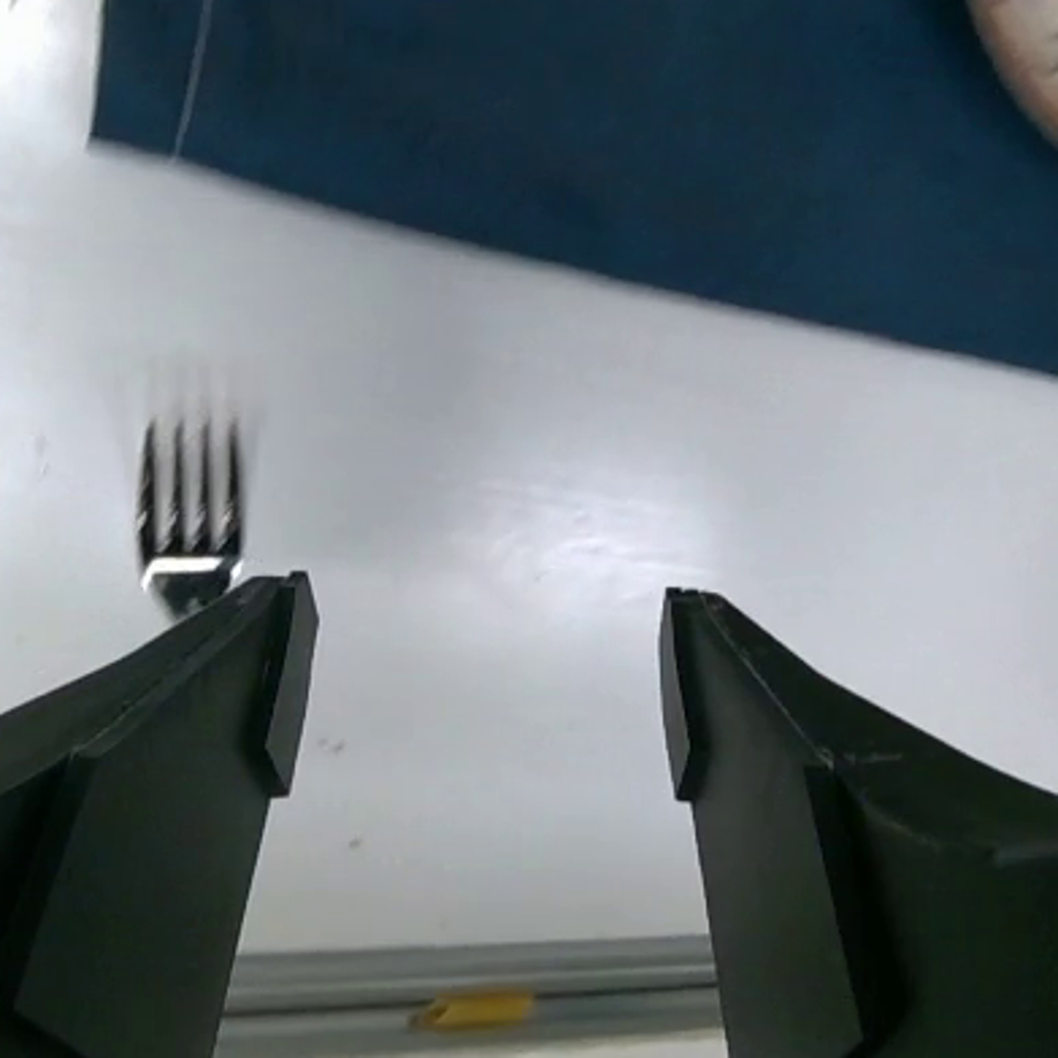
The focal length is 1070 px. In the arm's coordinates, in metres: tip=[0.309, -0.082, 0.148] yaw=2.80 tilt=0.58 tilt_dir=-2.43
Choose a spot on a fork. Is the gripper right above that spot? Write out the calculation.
Fork: at (188, 510)
Spot straight below the gripper: (335, 358)
Gap right in the picture ≈ -0.040 m
Gap up in the picture ≈ -0.037 m
Picture right, in the arm's axes = (cos(yaw), sin(yaw)) = (cos(2.80), sin(2.80)) = (-0.942, 0.335)
Picture up, in the arm's axes = (-sin(yaw), cos(yaw)) = (-0.335, -0.942)
Move = gap right × picture right + gap up × picture up = -0.040 × (-0.942, 0.335) + (-0.037) × (-0.335, -0.942) = (0.050, 0.021) m
New position = tip + move = (0.309, -0.082) + (0.050, 0.021) = (0.359, -0.061) m
Length of the move = √(0.050² + 0.021²) = 0.054 m
Lined up (within 0.02 m)? 0.054 ≥ 0.02, so no
